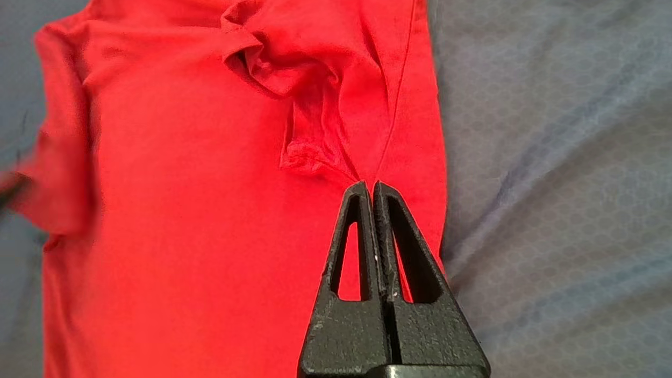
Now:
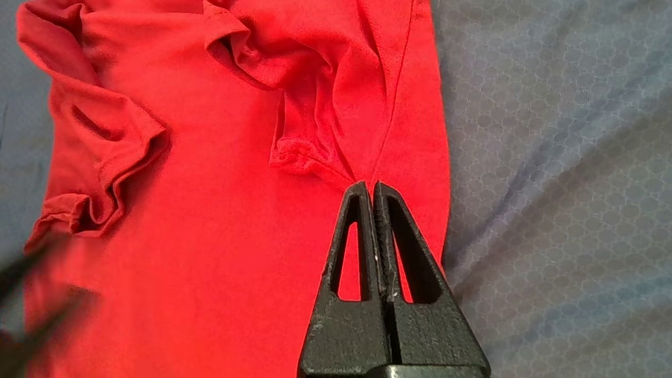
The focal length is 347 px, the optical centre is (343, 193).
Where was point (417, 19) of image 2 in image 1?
[416, 33]
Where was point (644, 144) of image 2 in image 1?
[620, 146]
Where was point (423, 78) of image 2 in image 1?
[421, 87]
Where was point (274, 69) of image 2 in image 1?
[284, 79]
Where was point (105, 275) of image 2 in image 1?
[119, 273]
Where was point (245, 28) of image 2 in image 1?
[259, 42]
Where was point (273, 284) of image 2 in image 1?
[282, 280]
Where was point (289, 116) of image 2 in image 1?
[297, 123]
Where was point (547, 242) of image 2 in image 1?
[536, 236]
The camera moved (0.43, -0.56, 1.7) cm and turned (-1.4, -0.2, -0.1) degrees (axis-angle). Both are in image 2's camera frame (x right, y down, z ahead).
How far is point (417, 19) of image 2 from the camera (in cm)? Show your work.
Same point in image 1: (416, 33)
Lens distortion: small
Corrected for the turn = (416, 33) rotated by (1.4, 0.2, 0.1) degrees = (418, 23)
Parallax in y = 23 − 19 = 4 px, too small to triangulate
Depth by eye ≈ 20.0 cm
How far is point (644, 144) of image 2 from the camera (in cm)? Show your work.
Same point in image 1: (620, 146)
Lens distortion: small
Corrected for the turn = (620, 146) rotated by (1.4, 0.2, 0.1) degrees = (623, 138)
Parallax in x = 623 − 644 = -21 px
Pixels from centre = 623 − 343 = 280 px
Depth = (focal length × move right − pixels from centre × move ahead) / parallax = (347 × 0.43 − 280 × 1.7) / (-21) = (149.21 − 476) / (-21) = -326.79 / (-21) = 15.6 cm
